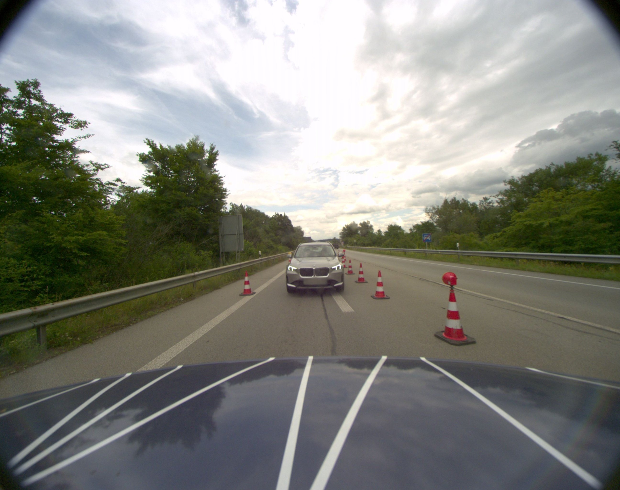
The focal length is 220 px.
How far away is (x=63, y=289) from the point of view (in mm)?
5506

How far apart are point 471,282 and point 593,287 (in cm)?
313

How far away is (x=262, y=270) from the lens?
14544 mm

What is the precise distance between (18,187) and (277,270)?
35.4 feet

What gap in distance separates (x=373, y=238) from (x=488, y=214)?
102 ft

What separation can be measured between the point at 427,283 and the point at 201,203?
42.3 ft

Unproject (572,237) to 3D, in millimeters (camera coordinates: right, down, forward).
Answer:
(14174, -509, 11799)

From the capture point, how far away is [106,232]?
645 centimetres

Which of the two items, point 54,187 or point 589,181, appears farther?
point 589,181

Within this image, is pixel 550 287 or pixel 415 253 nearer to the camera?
pixel 550 287

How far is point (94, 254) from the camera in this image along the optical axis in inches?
234

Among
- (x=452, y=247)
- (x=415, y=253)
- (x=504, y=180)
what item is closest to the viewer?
(x=452, y=247)

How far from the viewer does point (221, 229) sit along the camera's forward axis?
1460 centimetres

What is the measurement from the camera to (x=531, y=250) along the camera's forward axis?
553 inches

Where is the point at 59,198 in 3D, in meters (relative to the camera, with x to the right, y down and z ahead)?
(-7.11, -1.39, 6.15)

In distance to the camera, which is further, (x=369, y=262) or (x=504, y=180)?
(x=504, y=180)

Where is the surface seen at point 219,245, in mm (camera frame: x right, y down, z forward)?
(-6791, -162, 16147)

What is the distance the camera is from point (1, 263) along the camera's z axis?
4650 mm

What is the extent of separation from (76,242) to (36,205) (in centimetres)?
147

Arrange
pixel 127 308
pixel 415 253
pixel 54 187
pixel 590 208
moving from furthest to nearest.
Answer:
pixel 415 253, pixel 590 208, pixel 54 187, pixel 127 308

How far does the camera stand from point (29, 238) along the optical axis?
608 cm

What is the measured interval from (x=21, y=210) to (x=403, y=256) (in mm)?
23329

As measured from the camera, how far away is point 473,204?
6065 centimetres
